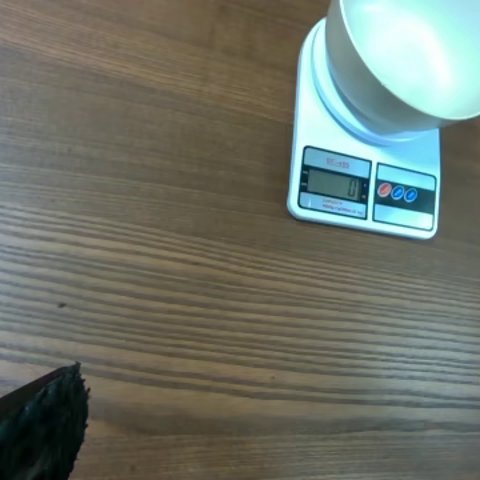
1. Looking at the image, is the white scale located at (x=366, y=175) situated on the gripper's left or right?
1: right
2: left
1
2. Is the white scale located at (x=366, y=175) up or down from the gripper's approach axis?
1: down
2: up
1
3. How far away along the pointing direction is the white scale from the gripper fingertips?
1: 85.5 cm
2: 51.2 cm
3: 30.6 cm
3
